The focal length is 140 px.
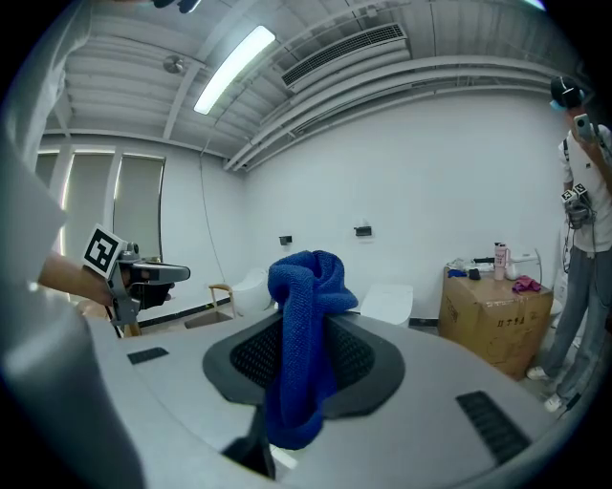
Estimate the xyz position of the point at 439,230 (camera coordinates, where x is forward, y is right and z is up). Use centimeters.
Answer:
(109.3, 124.9, 11.4)

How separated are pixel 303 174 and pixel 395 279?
176.0cm

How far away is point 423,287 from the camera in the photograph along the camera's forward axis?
121.1cm

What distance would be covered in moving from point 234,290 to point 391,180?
2.33 m

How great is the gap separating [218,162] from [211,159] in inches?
5.75

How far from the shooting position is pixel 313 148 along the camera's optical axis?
1.80 meters

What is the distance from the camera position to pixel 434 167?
41.07 inches

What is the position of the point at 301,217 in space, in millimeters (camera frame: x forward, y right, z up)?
(1996, -84, 354)

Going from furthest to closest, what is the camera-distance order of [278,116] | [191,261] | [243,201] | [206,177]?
1. [243,201]
2. [206,177]
3. [191,261]
4. [278,116]

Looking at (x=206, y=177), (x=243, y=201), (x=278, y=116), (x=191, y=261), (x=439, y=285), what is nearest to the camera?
(x=439, y=285)

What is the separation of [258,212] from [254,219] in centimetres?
17.1

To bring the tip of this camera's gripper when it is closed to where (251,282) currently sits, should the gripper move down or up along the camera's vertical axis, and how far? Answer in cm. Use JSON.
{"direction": "down", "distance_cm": 54.5}

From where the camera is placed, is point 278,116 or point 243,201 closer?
point 278,116

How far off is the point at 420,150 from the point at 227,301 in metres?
3.50

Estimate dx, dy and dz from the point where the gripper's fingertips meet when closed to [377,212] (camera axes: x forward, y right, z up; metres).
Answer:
(1.325, 0.743, 0.373)

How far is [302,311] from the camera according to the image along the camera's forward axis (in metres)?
0.08

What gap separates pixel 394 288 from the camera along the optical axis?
1.24 meters

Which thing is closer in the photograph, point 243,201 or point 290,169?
point 290,169

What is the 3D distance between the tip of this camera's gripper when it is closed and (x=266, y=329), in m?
0.03

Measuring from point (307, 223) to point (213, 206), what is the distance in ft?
5.65

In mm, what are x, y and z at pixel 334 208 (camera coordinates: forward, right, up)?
(1713, 321, 412)

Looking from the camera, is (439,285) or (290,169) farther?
(290,169)

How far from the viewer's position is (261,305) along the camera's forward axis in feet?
6.54

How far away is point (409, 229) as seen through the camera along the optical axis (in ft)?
4.13

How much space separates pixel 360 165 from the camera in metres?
1.48

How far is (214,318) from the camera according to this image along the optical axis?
3.645 ft

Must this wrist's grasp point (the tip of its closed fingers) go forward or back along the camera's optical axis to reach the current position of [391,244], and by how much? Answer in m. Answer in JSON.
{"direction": "forward", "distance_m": 1.271}
